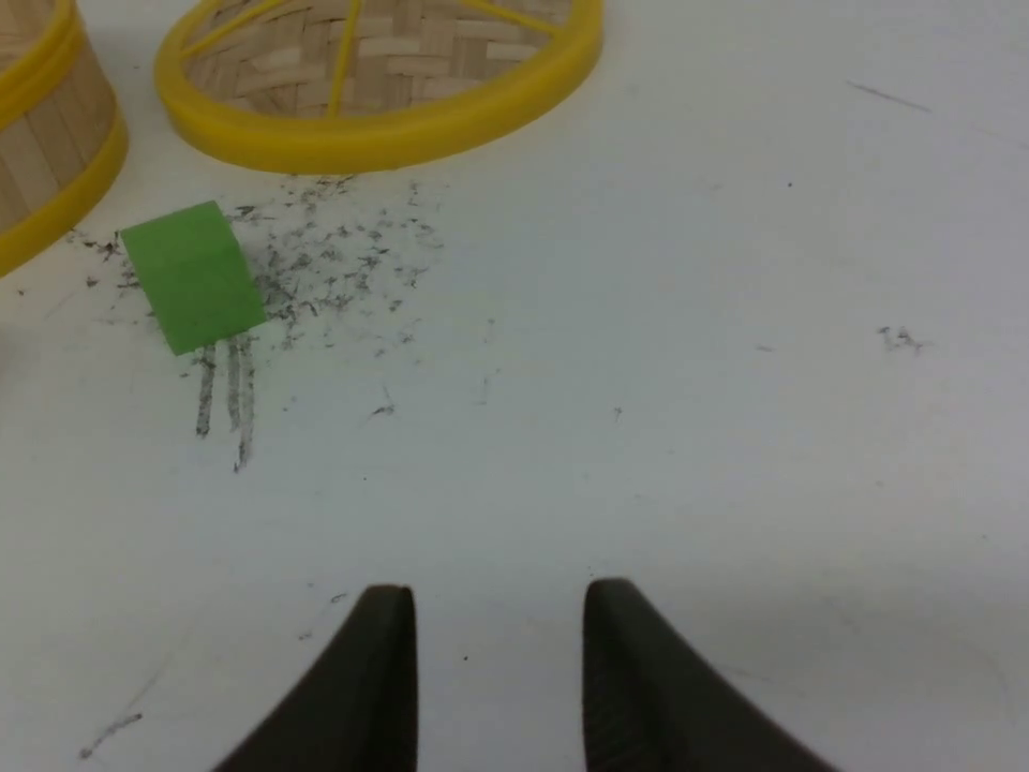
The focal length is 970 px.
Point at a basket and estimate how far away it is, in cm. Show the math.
Pixel: (313, 87)
Edges: (158, 86), (577, 86)
Apparent span = 577 - 158 = 419 px
Physical span ≈ 19.5 cm
Depth = focal length · physical span / apparent span = 970 · 19.5 / 419 = 45.1 cm
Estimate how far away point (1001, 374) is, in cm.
28.3
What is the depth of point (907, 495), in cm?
25.7
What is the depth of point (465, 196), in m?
0.389
